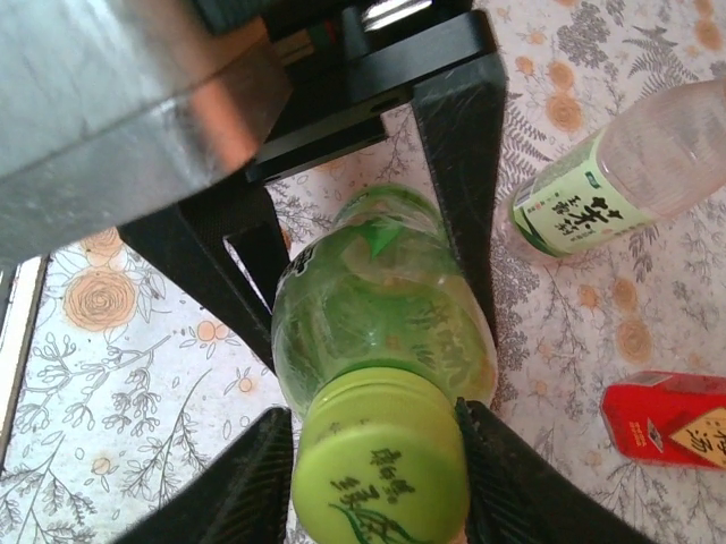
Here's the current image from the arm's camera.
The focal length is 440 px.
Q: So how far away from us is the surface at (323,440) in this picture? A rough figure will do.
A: 8 centimeters.
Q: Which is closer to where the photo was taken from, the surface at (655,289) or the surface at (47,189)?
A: The surface at (47,189).
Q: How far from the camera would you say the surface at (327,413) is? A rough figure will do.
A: 8 centimeters.
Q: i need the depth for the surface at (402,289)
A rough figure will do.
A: 10 centimeters.
